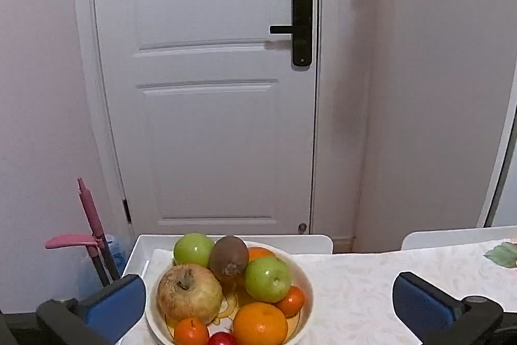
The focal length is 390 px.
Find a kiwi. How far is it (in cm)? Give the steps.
Pixel: (229, 254)
Edge pixels: (219, 280), (237, 237)
Apparent size = √((237 − 219)² + (280 − 237)²) = 47 px
Real size ≈ 5.4 cm
Depth = focal length × real size ÷ apparent size = 390 × 5.4 ÷ 47 = 44.8 cm
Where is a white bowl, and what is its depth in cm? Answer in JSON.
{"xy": [158, 324], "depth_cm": 39.1}
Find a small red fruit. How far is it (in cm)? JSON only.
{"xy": [221, 343], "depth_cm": 36.9}
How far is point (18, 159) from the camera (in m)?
0.85
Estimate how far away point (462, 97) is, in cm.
64.6
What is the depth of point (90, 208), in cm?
59.9
